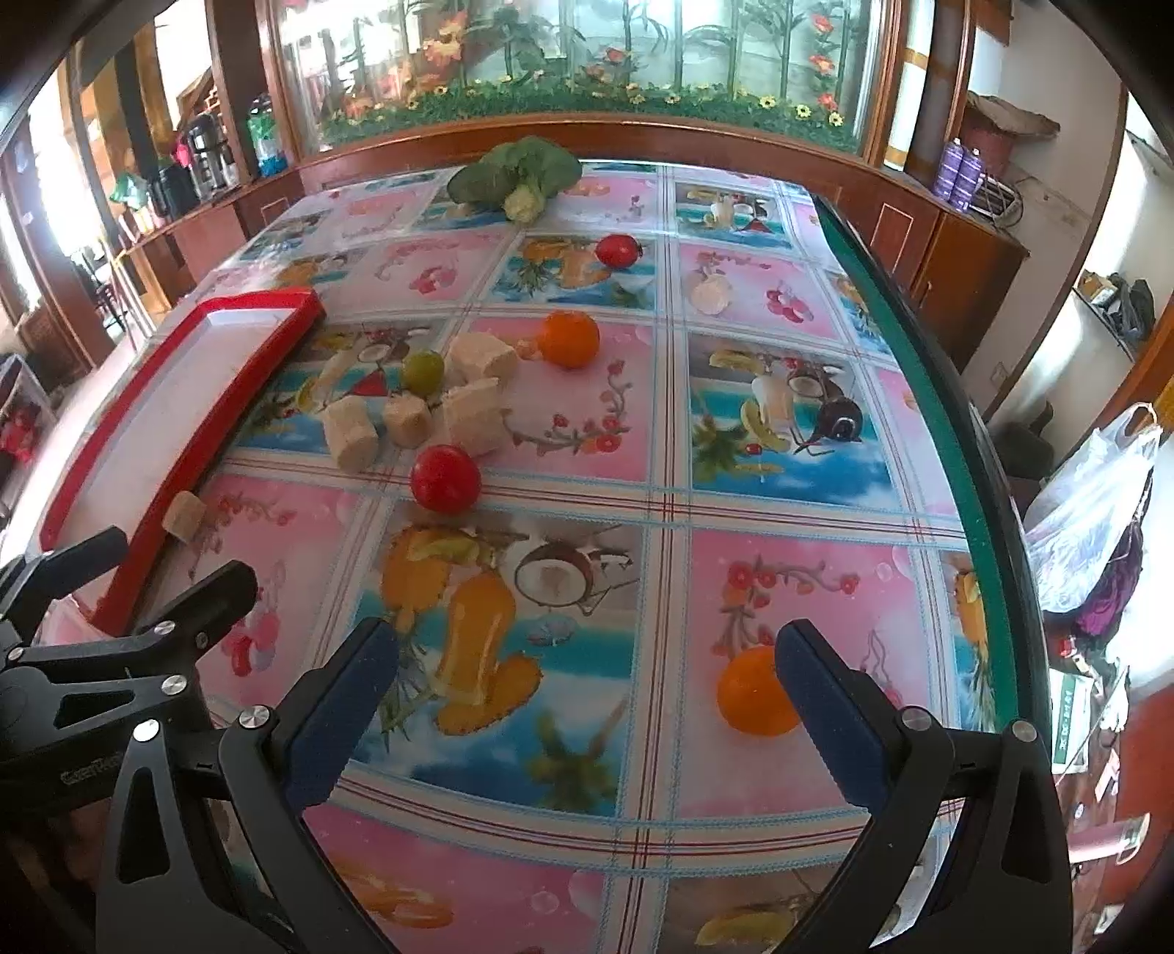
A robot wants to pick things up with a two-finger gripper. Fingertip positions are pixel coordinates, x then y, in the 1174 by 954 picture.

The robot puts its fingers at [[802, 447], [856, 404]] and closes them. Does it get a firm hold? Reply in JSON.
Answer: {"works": true}

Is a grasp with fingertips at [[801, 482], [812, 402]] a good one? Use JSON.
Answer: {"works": false, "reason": "slips"}

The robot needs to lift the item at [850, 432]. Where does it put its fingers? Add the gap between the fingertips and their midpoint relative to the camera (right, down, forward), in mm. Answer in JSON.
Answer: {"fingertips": [[801, 407], [869, 453]], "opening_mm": 48, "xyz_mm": [143, -34, 226]}

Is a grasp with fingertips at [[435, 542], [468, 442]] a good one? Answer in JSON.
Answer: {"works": false, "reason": "blocked"}

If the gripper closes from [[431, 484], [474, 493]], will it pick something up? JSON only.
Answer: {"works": false, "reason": "too_narrow"}

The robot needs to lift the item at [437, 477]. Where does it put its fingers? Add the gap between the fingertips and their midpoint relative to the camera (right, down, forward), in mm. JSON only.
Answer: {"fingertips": [[385, 489], [522, 492]], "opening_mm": 68, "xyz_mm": [-62, 1, 204]}

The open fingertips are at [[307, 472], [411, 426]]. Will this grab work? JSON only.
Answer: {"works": false, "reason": "blocked"}

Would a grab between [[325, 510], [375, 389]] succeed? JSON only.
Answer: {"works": true}

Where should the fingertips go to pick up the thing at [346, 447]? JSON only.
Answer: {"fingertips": [[337, 490], [374, 403]]}

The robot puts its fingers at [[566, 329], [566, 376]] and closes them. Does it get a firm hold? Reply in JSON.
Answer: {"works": true}

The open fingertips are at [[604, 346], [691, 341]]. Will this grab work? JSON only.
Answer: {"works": false, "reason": "finger_hits_object"}

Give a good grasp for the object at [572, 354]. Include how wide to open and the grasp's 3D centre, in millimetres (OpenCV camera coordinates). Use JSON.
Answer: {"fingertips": [[522, 352], [616, 348]], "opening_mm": 55, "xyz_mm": [-8, -83, 259]}

